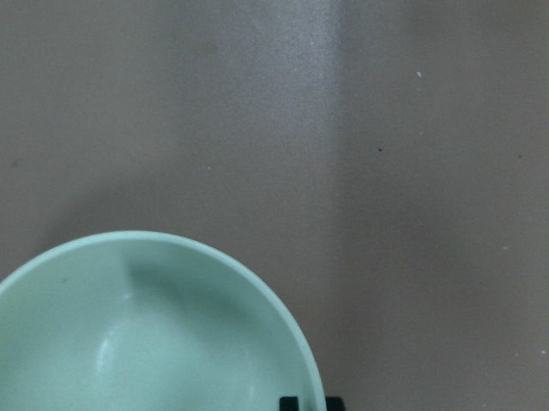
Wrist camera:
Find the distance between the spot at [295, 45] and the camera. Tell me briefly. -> Estimated at 205 mm.
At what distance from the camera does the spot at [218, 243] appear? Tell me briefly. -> Approximately 197 mm.
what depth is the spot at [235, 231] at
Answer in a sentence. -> I'd estimate 197 mm.
